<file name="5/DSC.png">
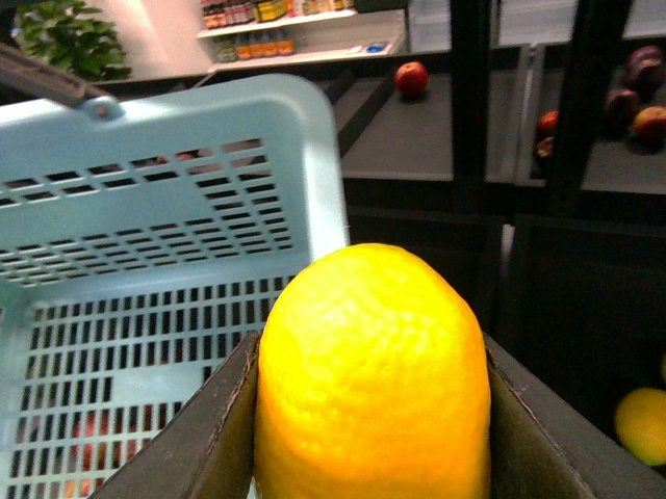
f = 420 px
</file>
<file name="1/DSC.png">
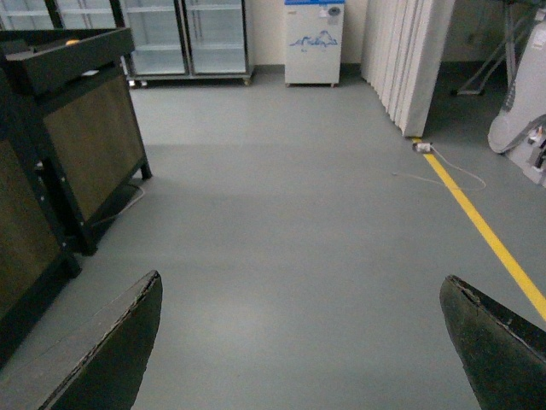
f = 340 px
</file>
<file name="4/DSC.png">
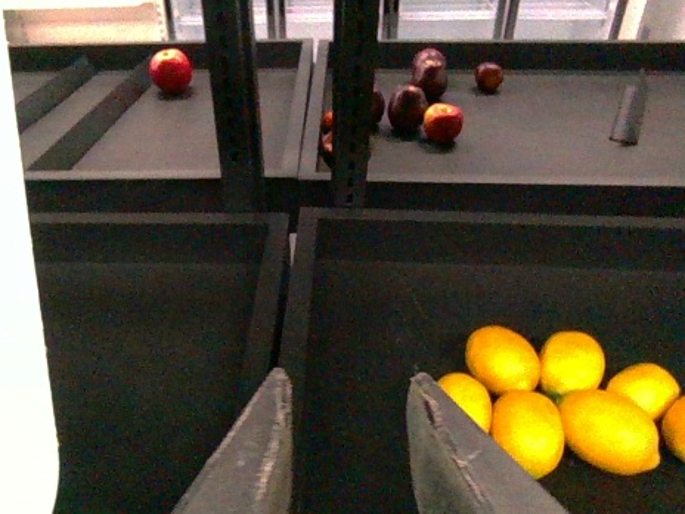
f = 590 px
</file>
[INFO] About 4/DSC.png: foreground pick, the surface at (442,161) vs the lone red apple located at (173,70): the surface at (442,161)
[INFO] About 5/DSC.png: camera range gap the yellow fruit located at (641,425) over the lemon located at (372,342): 39.4 centimetres
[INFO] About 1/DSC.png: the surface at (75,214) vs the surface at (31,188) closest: the surface at (31,188)
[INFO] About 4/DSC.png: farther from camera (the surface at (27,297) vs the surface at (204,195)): the surface at (204,195)
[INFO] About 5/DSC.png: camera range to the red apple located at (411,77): 125.3 centimetres
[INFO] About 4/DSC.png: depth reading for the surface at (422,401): 9.2 centimetres
